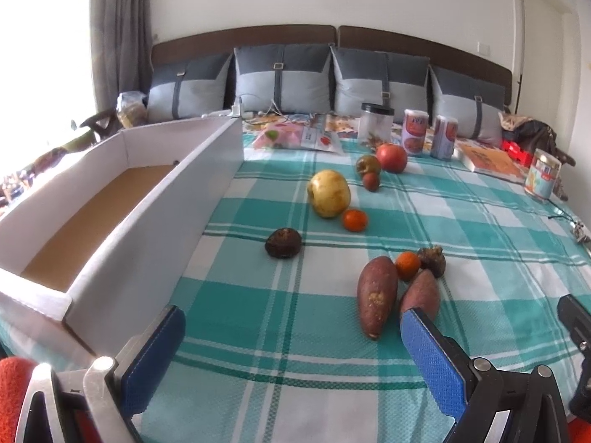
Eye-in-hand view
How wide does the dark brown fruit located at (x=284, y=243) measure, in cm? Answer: 4.2 centimetres
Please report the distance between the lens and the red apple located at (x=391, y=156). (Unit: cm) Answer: 48.6 centimetres
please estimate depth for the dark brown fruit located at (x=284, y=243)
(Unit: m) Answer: 0.295 metres
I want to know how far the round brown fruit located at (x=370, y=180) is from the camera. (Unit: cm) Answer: 42.7 centimetres
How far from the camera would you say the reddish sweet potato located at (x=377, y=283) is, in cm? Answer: 22.5 centimetres
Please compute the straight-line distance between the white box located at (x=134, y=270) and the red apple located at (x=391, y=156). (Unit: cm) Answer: 48.7 centimetres
